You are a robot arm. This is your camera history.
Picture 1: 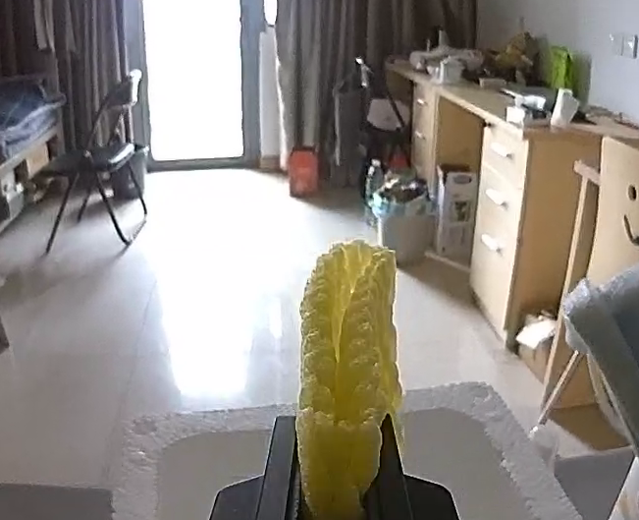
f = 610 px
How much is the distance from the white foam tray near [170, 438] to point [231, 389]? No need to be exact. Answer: Roughly 1.6 m.
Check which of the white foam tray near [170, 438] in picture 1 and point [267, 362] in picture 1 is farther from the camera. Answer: It's point [267, 362] in picture 1.
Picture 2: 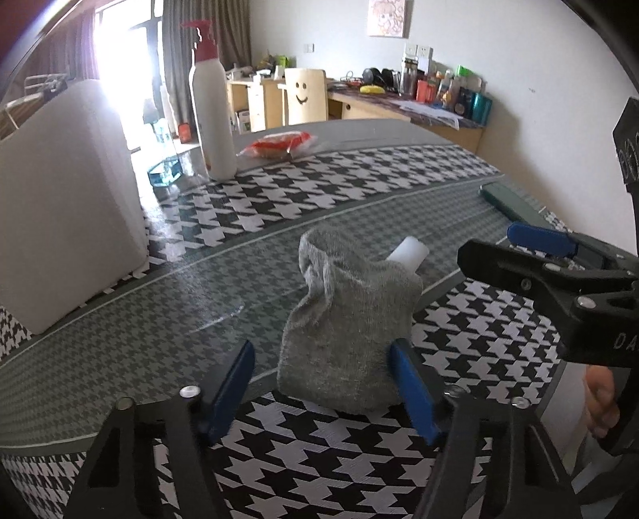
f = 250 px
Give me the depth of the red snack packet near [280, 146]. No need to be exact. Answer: Looks like 0.3 m.
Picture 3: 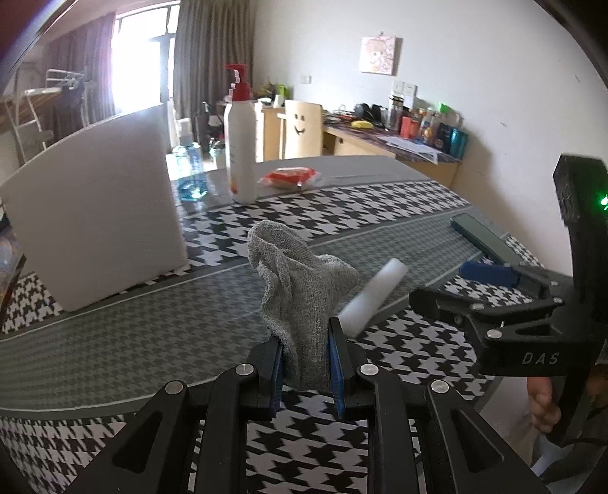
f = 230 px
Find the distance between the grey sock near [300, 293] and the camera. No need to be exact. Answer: Approximately 0.1 m.
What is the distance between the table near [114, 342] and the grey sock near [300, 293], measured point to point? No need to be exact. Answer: I'd say 0.2 m.
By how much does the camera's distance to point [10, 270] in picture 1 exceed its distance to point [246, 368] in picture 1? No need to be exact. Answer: Around 0.6 m deeper.
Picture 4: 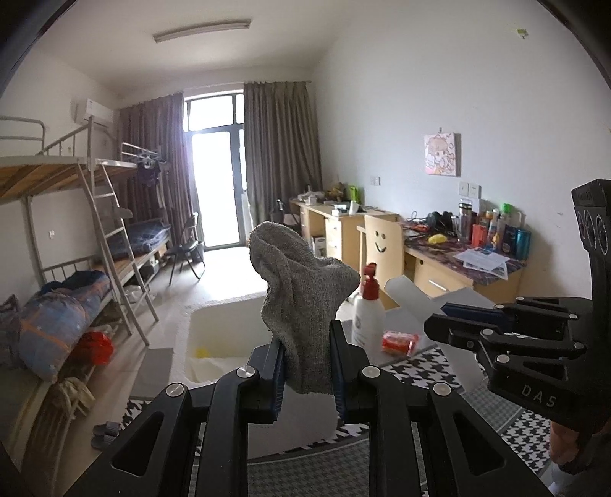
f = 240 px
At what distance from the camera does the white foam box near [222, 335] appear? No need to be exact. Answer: Approximately 0.3 m.
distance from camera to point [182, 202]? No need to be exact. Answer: 3.2 m or so.
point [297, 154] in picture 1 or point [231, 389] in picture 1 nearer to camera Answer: Point [231, 389] in picture 1 sits closer.
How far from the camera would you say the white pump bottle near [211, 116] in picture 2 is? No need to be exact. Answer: Roughly 0.2 m.
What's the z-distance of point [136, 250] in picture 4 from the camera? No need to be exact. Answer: Somewhere near 2.3 m.
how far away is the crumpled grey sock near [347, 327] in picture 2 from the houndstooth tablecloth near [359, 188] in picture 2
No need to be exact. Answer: I get 0.2 m.
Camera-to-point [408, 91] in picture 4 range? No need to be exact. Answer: The camera is 1.4 m from point [408, 91] in picture 4.
